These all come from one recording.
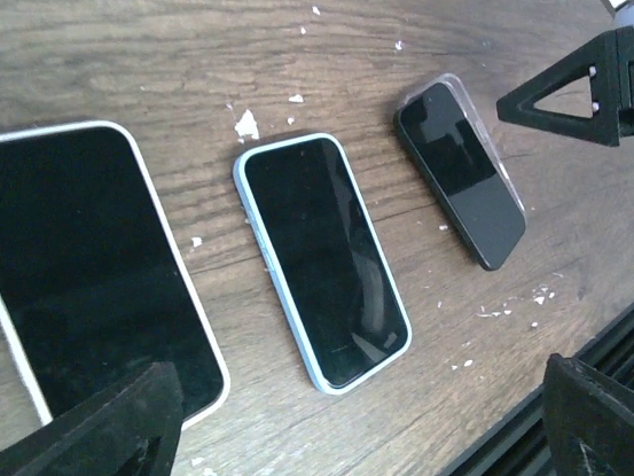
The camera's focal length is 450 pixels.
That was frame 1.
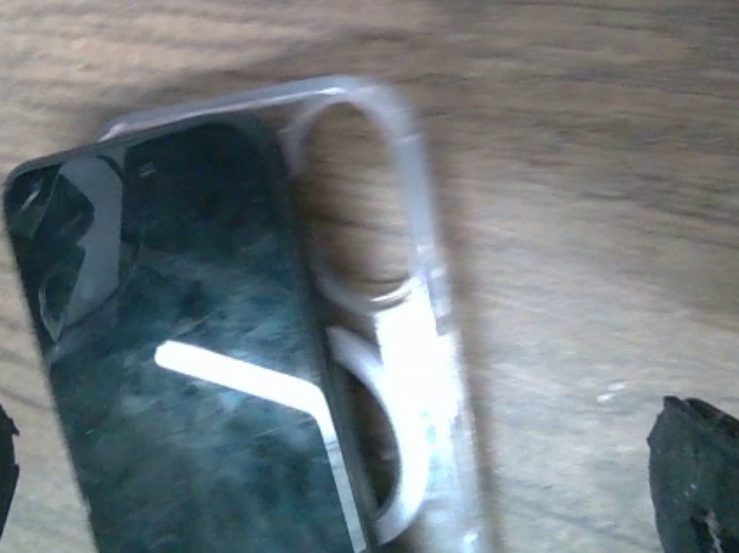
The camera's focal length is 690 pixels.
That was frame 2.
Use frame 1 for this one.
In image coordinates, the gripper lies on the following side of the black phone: left.
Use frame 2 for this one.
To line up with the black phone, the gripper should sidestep left.
